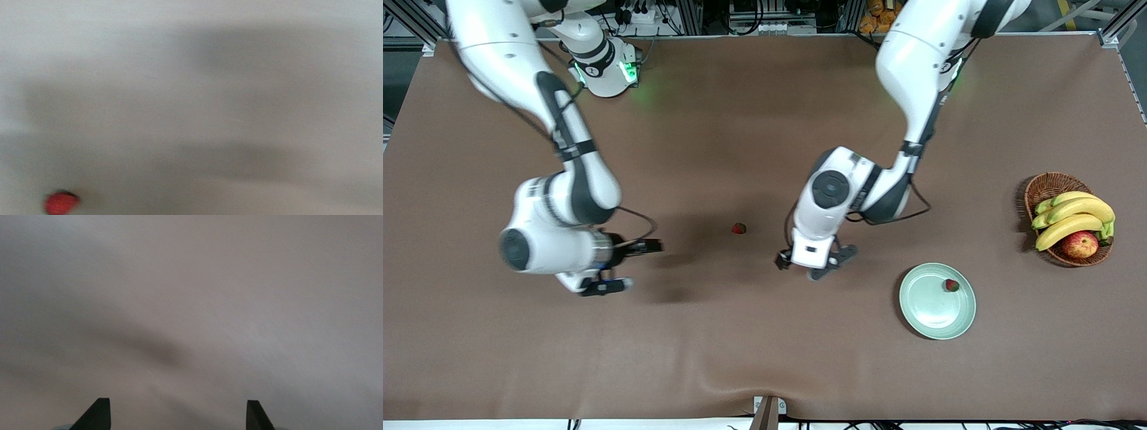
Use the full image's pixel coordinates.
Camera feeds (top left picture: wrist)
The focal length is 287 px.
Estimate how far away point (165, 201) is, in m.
0.314
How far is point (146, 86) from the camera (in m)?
0.270
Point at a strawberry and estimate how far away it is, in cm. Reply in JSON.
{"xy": [60, 203], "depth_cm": 34.5}
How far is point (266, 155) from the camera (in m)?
0.257
